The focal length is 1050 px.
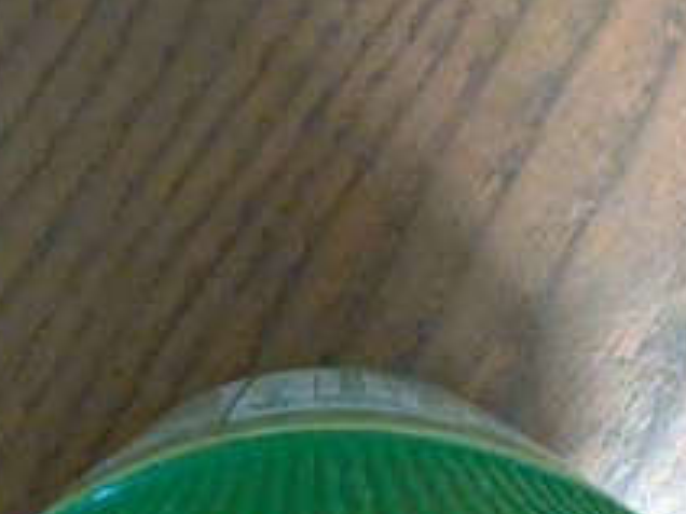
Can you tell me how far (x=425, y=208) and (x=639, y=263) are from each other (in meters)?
0.03

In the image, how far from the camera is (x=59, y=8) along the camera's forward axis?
12.6 cm

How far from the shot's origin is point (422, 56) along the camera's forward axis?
0.416 feet

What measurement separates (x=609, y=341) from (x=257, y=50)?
0.06 metres

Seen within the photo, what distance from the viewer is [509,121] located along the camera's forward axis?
0.13 metres

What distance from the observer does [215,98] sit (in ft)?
0.41

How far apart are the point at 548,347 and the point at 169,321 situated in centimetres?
4.5

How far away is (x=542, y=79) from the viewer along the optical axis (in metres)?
0.13

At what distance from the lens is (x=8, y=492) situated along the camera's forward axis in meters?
0.12

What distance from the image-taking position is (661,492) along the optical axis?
0.411ft

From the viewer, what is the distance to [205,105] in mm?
126

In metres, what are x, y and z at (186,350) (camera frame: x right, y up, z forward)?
(-0.018, -0.011, 0.124)

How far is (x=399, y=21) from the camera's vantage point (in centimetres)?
12.7

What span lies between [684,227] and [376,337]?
40 millimetres

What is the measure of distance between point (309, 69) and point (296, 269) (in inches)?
0.95

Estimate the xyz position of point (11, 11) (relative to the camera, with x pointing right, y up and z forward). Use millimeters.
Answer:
(-39, 29, 126)

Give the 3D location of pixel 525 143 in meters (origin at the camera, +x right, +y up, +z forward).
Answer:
(0.022, 0.014, 0.127)
